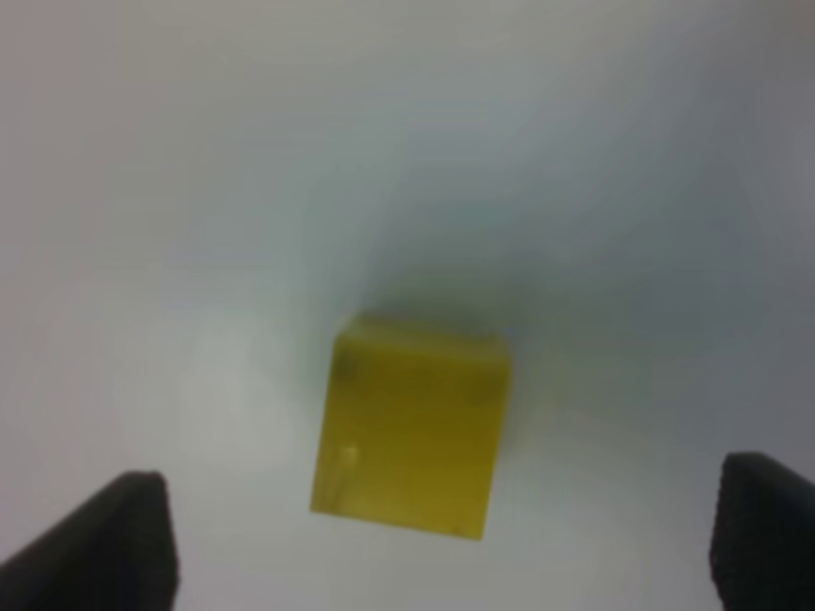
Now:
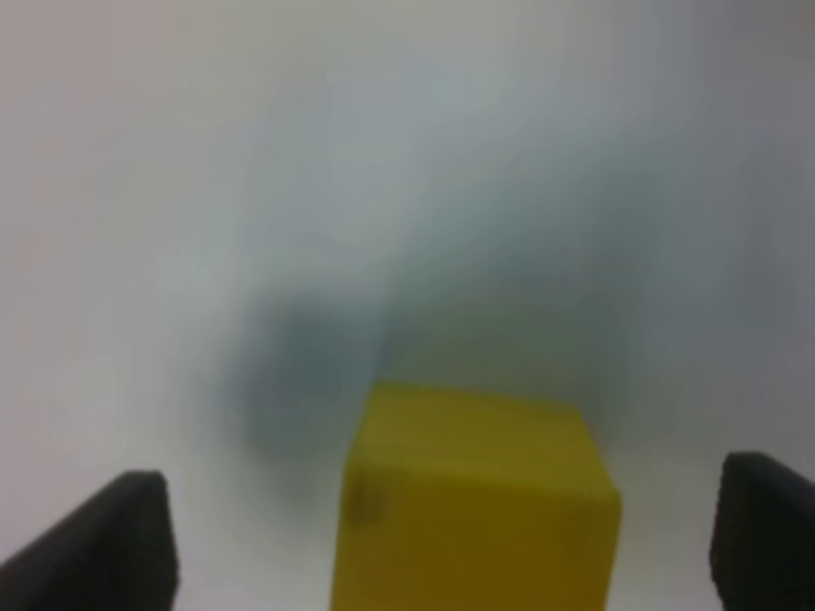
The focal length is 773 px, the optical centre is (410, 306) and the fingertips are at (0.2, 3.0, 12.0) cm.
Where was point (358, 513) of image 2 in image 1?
[342, 372]
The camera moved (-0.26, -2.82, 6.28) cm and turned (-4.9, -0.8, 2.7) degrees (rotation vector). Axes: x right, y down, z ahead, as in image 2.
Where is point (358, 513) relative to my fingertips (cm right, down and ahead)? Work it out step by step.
Same point in image 1: (342, 372)
Lens distortion: small
With the camera's turn undone = (342, 372) rotated by (4.9, 0.8, -2.7) degrees = (355, 309)
Shift in y = 309 − 513 = -204 px
Pixels from centre = 309 − 306 = 3 px
Depth = (focal length × move down − pixels from centre × move ahead) / shift = (773 × (-2.82) − 3 × 6.28) / (-204) = (-2179.86 − 18.84) / (-204) = -2198.7 / (-204) = 10.8 cm
Right of the camera = (x − centre x) × depth / focal length = (358 − 410) × 10.8 / 773 = -0.7 cm
Down from the camera = (y − centre y) × depth / focal length = (513 − 306) × 10.8 / 773 = 2.9 cm
Offset = (right, down, depth) − fingertips = (-0.7, 2.9, 10.8) − (0.2, 3.0, 12.0) = (-0.9, -0.1, -1.2) cm
Would closing now pinch that exact spot? yes
